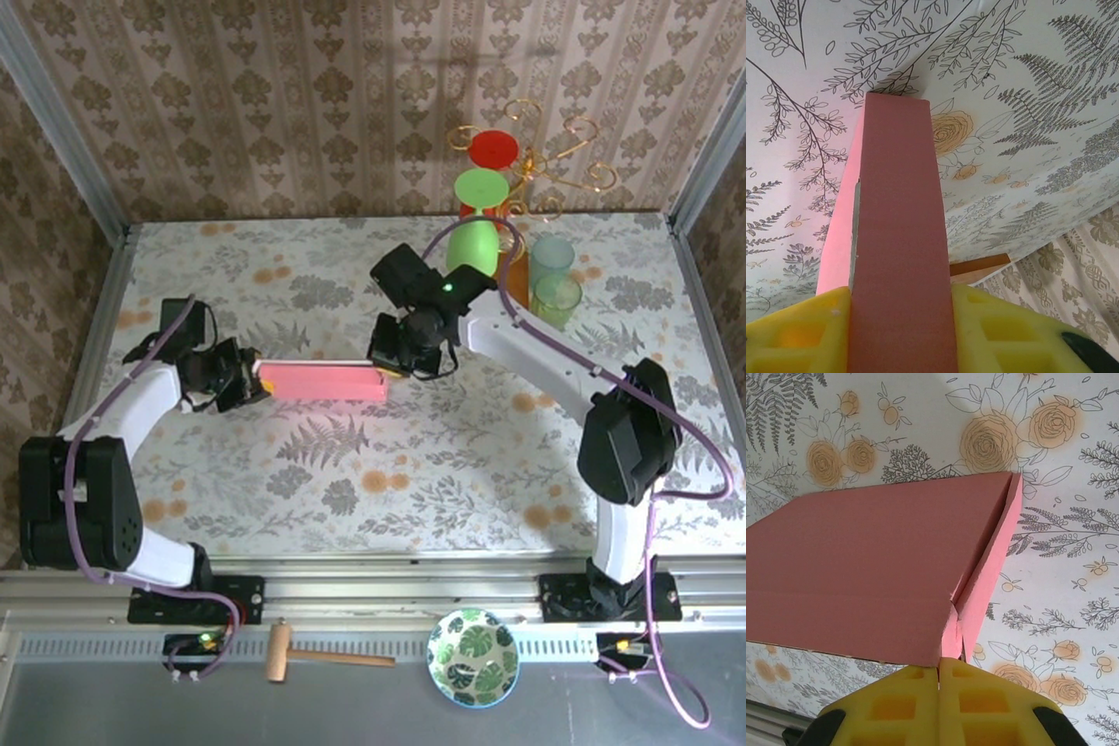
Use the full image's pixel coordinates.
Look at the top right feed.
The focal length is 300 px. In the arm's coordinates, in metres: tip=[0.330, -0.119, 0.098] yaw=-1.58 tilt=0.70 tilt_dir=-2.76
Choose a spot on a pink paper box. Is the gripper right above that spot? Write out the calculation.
Pink paper box: pixel (896, 233)
Spot straight below the gripper: (838, 105)
Offset right in the picture ~ 0.004 m
Offset up in the picture ~ 0.013 m (as if seen from straight overhead; perspective puts the point's pixel below the landing spot)
Picture right, in the arm's axes = (cos(yaw), sin(yaw)) = (cos(-1.58), sin(-1.58)) = (-0.009, -1.000)
Picture up, in the arm's axes = (-sin(yaw), cos(yaw)) = (1.000, -0.009)
Move = offset right * picture right + offset up * picture up = 0.004 * (-0.009, -1.000) + 0.013 * (1.000, -0.009) = (0.013, -0.004) m
New position = tip + move = (0.330, -0.119) + (0.013, -0.004) = (0.343, -0.123) m
Length of the move = sqrt(0.013**2 + (-0.004)**2) = 0.014 m
Lined up (within 0.02 m)? 0.014 < 0.02, so yes
